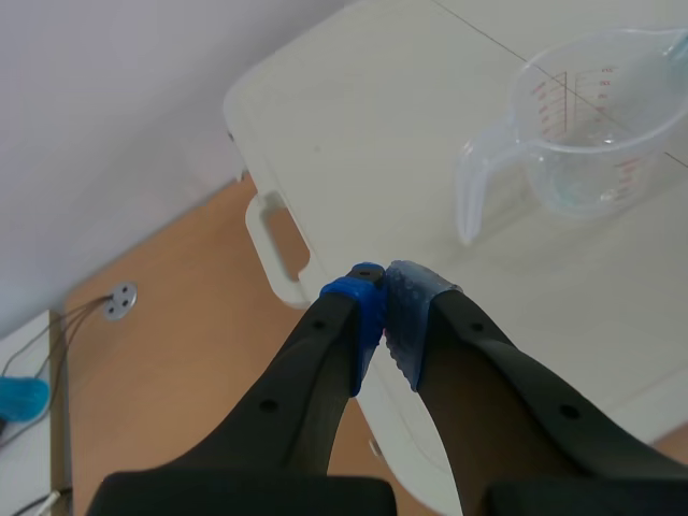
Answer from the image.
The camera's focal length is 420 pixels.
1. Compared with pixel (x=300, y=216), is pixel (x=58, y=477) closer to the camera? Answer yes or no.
no
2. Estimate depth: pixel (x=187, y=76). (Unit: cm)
63.5cm or so.
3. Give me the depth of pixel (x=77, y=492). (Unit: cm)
Maybe 58.8cm.
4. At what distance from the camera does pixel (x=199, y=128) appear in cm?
Its depth is about 70.1cm.
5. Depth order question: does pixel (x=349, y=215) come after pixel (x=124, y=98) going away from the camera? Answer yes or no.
no
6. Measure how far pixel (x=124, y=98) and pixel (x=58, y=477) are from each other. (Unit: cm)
Around 56.3cm.
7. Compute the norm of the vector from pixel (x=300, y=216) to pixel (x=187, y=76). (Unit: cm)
Roughly 40.4cm in a straight line.
